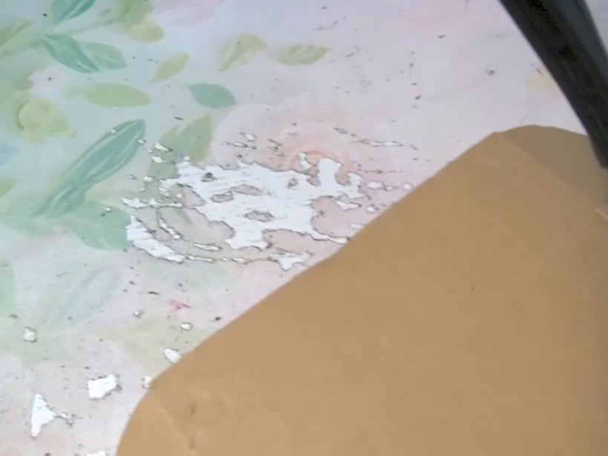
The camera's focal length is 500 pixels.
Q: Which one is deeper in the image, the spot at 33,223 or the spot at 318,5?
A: spot at 318,5
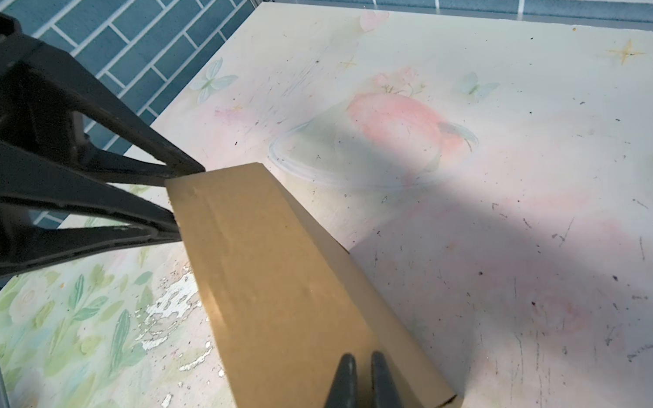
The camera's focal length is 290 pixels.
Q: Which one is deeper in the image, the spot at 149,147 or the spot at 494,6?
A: spot at 494,6
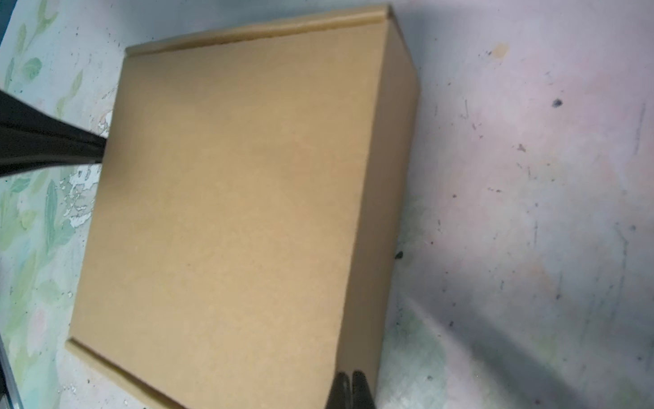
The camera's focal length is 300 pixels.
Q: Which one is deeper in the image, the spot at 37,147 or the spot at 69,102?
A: spot at 69,102
